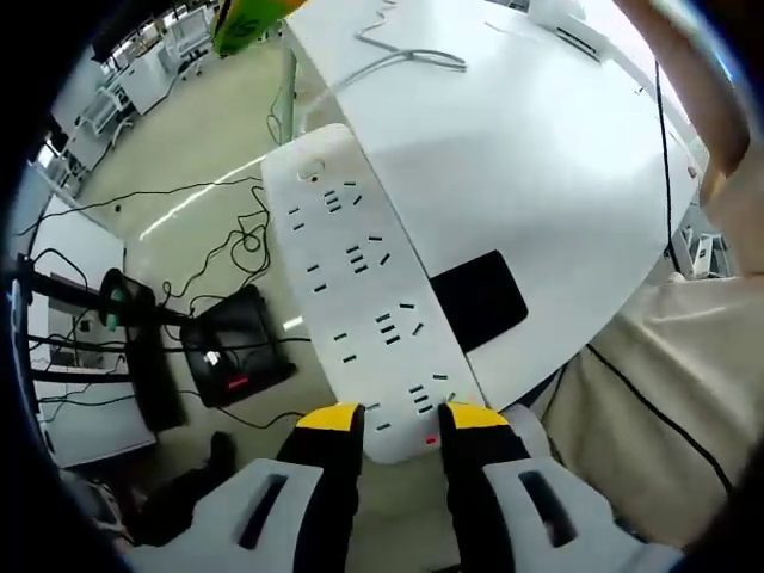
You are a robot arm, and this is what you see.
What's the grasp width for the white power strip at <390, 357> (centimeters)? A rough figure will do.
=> 7 centimeters wide.
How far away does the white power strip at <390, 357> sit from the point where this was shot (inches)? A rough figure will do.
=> Roughly 5 inches.
